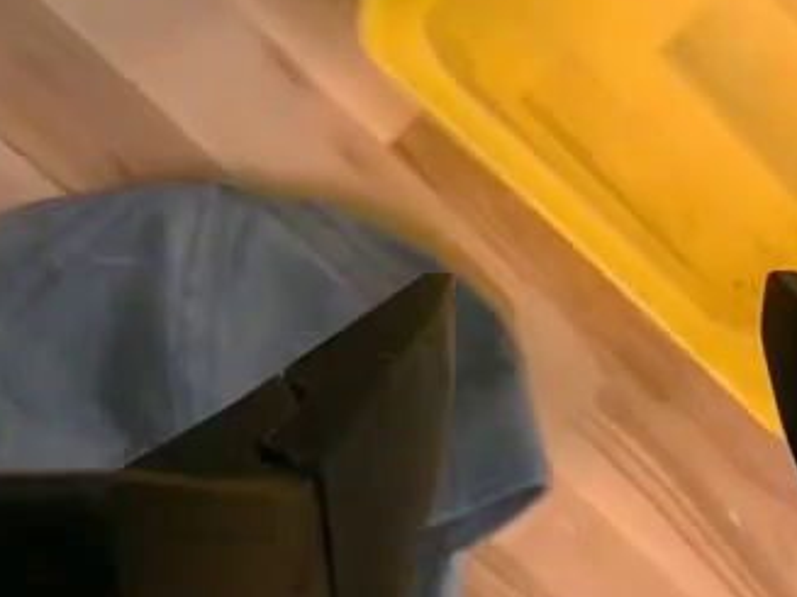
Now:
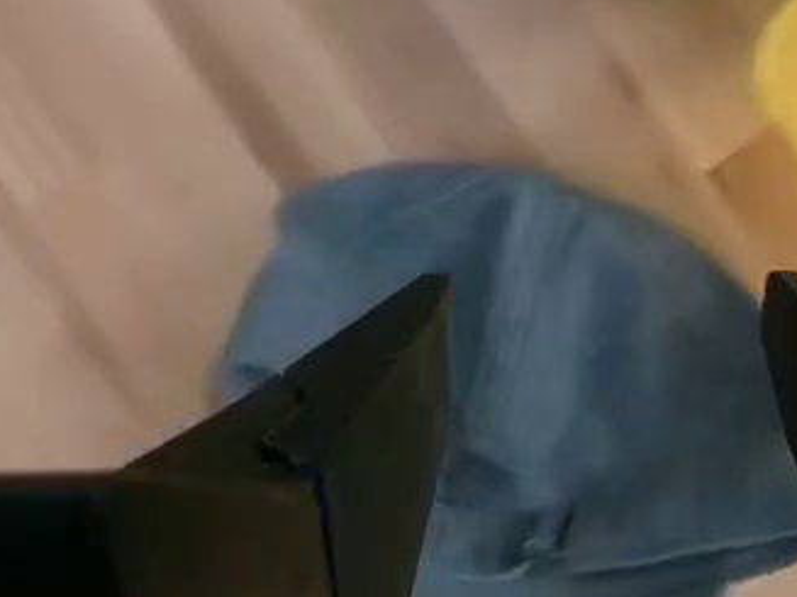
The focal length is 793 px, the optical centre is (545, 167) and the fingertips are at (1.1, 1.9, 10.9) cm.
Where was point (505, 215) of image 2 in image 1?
[162, 233]
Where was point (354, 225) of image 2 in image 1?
[3, 272]
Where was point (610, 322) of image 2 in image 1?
[306, 320]
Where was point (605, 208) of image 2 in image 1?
[273, 205]
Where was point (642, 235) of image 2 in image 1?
[316, 226]
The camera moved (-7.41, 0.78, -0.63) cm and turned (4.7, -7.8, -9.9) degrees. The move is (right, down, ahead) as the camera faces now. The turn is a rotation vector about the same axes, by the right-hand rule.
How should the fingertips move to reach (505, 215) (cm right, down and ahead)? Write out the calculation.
In image 1: (162, 233)
Lens distortion: small
Without the rotation = (162, 233) rotated by (-4.7, 7.8, 9.9) degrees = (275, 239)
Shift in x = 275 - 505 = -230 px
Pixels from centre = 275 - 545 = -270 px
Depth = (focal length · move right - pixels from centre · move ahead) / shift = (793 · (-7.41) - (-270) · (-0.63)) / (-230) = (-5876.13 - 170.1) / (-230) = -6046.23 / (-230) = 26.3 cm
Right of the camera = (x - centre x) · depth / focal length = (505 - 545) · 26.3 / 793 = -1.3 cm
Down from the camera = (y - centre y) · depth / focal length = (215 - 167) · 26.3 / 793 = 1.6 cm
Offset = (right, down, depth) - fingertips = (-1.3, 1.6, 26.3) - (1.1, 1.9, 10.9) = (-2.4, -0.3, 15.4) cm
Would the fingertips close on that exact spot? no
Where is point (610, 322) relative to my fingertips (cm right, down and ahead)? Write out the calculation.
In image 1: (306, 320)
Lens distortion: small
Without the rotation = (306, 320) rotated by (-4.7, 7.8, 9.9) degrees = (389, 348)
Shift in x = 389 - 610 = -221 px
Pixels from centre = 389 - 545 = -156 px
Depth = (focal length · move right - pixels from centre · move ahead) / shift = (793 · (-7.41) - (-156) · (-0.63)) / (-221) = (-5876.13 - 98.28) / (-221) = -5974.41 / (-221) = 27.0 cm
Right of the camera = (x - centre x) · depth / focal length = (610 - 545) · 27.0 / 793 = 2.2 cm
Down from the camera = (y - centre y) · depth / focal length = (322 - 167) · 27.0 / 793 = 5.3 cm
Offset = (right, down, depth) - fingertips = (2.2, 5.3, 27.0) - (1.1, 1.9, 10.9) = (1.1, 3.4, 16.1) cm
Would the fingertips close on that exact spot? no
